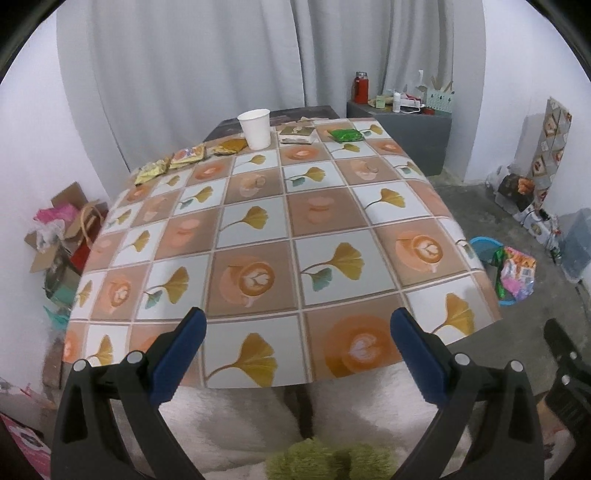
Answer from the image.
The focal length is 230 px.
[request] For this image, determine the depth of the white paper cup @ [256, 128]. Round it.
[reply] approximately 43cm
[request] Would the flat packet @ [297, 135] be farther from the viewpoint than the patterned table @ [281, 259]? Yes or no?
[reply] yes
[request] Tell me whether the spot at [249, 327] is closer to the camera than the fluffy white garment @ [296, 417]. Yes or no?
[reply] no
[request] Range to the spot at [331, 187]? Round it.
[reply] approximately 34cm
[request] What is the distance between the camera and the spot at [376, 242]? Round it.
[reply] approximately 25cm
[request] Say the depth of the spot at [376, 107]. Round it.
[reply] approximately 94cm
